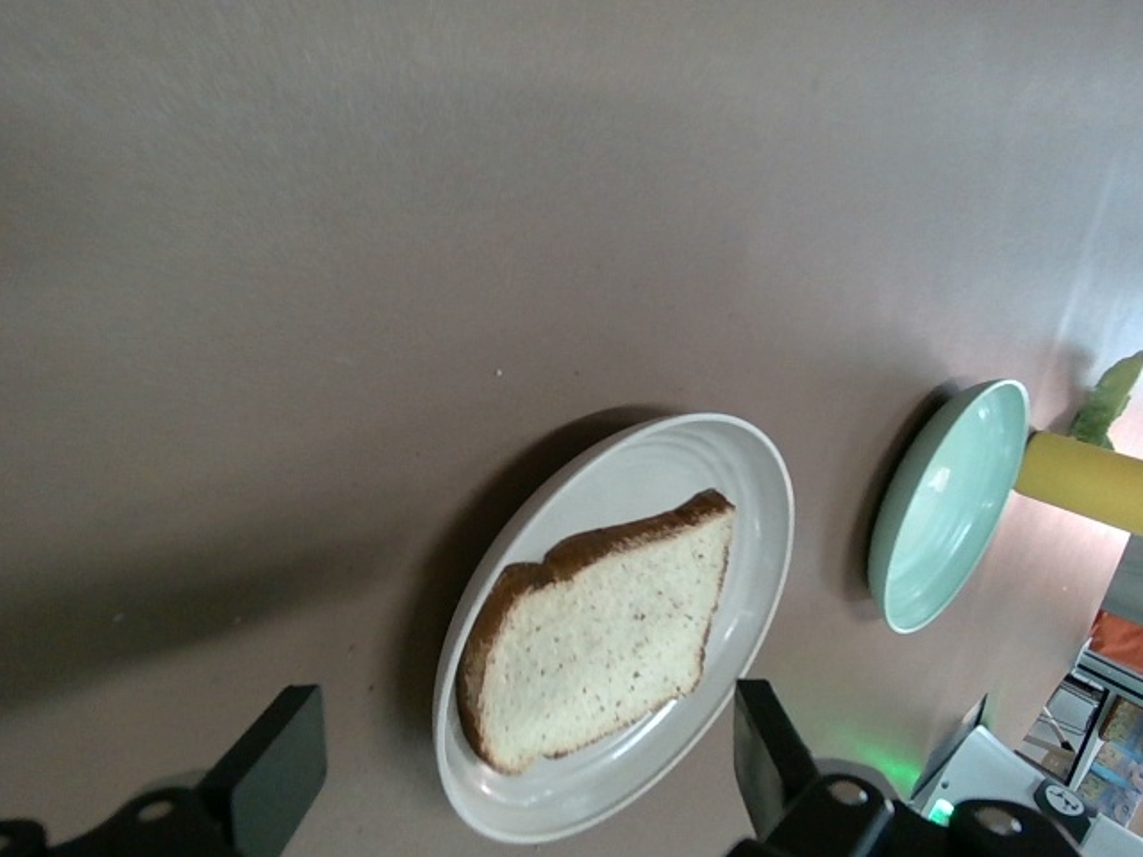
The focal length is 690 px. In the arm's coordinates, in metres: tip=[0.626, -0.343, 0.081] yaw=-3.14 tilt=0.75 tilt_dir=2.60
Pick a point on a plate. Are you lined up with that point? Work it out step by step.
Plate: pixel (649, 468)
Spot straight below the gripper: (379, 541)
Offset right in the image ≈ 0.117 m
Offset up in the image ≈ -0.012 m (as if seen from straight overhead; perspective puts the point's pixel above the landing spot)
Image right, in the arm's axes = (cos(yaw), sin(yaw)) = (cos(-3.14), sin(-3.14)) = (-1.000, -0.002)
Image up, in the arm's axes = (-sin(yaw), cos(yaw)) = (0.002, -1.000)
Move = offset right × image right + offset up × image up = 0.117 × (-1.000, -0.002) + (-0.012) × (0.002, -1.000) = (-0.117, 0.012) m
Target = tip + move = (0.626, -0.343) + (-0.117, 0.012) = (0.509, -0.331) m
Distance to move = √((-0.117)² + 0.012²) = 0.118 m
Lined up (within 0.02 m)? 0.118 ≥ 0.02, so no
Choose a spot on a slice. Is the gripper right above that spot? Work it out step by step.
Slice: pixel (590, 634)
Spot straight below the gripper: (379, 541)
Offset right in the image ≈ 0.075 m
Offset up in the image ≈ -0.071 m
Image right, in the arm's axes = (cos(yaw), sin(yaw)) = (cos(-3.14), sin(-3.14)) = (-1.000, -0.002)
Image up, in the arm's axes = (-sin(yaw), cos(yaw)) = (0.002, -1.000)
Move = offset right × image right + offset up × image up = 0.075 × (-1.000, -0.002) + (-0.071) × (0.002, -1.000) = (-0.075, 0.071) m
Target = tip + move = (0.626, -0.343) + (-0.075, 0.071) = (0.551, -0.272) m
Distance to move = √((-0.075)² + 0.071²) = 0.103 m
Lined up (within 0.02 m)? 0.103 ≥ 0.02, so no
